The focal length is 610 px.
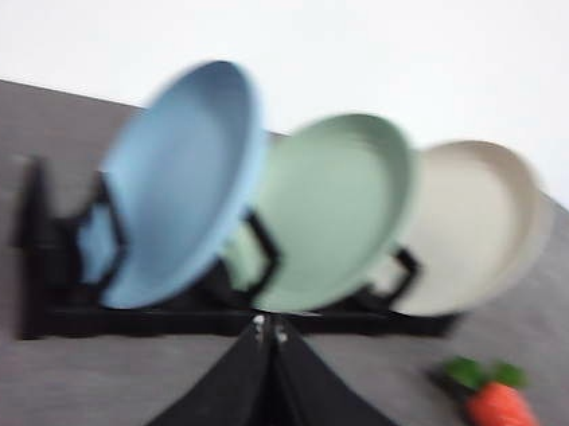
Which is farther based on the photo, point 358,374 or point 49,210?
point 358,374

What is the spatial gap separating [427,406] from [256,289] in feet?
0.57

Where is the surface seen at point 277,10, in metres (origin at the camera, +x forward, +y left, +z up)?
(0.834, 0.009, 0.277)

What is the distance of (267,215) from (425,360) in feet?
0.65

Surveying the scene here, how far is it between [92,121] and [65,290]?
13.71 inches

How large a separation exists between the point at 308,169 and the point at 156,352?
22.1cm

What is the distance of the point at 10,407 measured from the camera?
36.0cm

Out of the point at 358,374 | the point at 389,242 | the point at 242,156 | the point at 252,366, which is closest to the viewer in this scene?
the point at 252,366

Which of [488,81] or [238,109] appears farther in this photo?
[488,81]

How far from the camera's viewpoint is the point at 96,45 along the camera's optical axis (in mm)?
760

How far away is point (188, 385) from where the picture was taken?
430mm

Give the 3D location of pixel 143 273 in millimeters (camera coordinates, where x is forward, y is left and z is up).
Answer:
(447, 104, -45)

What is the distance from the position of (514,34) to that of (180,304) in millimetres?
795

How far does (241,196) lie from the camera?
38.0 centimetres

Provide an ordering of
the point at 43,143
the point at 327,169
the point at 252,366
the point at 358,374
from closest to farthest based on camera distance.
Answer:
the point at 252,366 → the point at 358,374 → the point at 327,169 → the point at 43,143

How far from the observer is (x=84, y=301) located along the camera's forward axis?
1.389ft

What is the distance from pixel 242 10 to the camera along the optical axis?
81.3 cm

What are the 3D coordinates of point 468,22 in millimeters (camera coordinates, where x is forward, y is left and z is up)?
(966, -287, 298)

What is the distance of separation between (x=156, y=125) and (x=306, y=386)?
16.92 inches

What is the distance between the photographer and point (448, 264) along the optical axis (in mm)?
587

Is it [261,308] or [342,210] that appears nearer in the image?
[261,308]

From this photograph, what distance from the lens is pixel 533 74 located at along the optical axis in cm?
108.3

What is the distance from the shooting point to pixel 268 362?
0.11m
